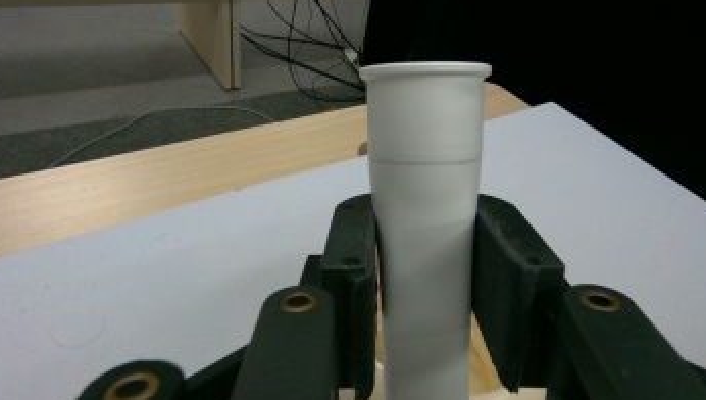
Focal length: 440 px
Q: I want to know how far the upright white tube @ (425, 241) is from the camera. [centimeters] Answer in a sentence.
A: The camera sees the upright white tube @ (425, 241) at a depth of 8.3 centimetres.
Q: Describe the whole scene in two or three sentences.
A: A dark gripper holds a white object upright between its two jaws, above a table with a pale sheet on it. A light wooden edge runs behind the sheet, and tangled cables lie on the floor in the background.
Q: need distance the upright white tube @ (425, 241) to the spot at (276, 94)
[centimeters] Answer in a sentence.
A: From the upright white tube @ (425, 241) to the spot at (276, 94) it is 183.8 centimetres.
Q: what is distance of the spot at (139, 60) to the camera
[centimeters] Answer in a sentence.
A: Along the camera's viewing axis, the spot at (139, 60) is 188.5 centimetres out.
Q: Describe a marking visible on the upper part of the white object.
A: A thin horizontal line runs around it a little below the rim.
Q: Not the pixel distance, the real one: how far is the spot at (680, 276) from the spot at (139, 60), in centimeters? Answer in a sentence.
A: The direct distance between the spot at (680, 276) and the spot at (139, 60) works out to 202.5 centimetres.
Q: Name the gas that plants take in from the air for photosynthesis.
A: Carbon dioxide
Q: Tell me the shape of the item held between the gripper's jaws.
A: It is a tall, roughly cylindrical shape that narrows slightly toward the bottom and has a round, flared rim.
